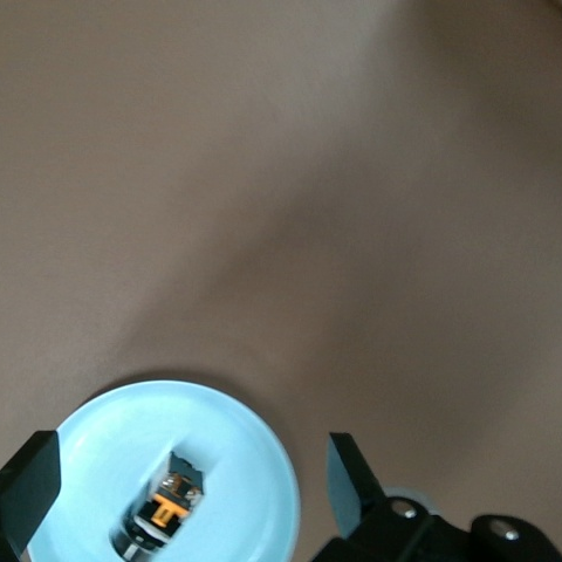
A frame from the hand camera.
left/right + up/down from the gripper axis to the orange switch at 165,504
Left 2.7 centimeters and down 9.0 centimeters
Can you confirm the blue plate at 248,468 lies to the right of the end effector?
Yes
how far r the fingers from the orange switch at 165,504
About 15.4 centimeters
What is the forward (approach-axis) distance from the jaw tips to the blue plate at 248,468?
About 15.7 centimeters
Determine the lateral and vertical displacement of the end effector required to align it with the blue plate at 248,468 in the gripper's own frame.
Right 2.9 centimeters and down 8.4 centimeters
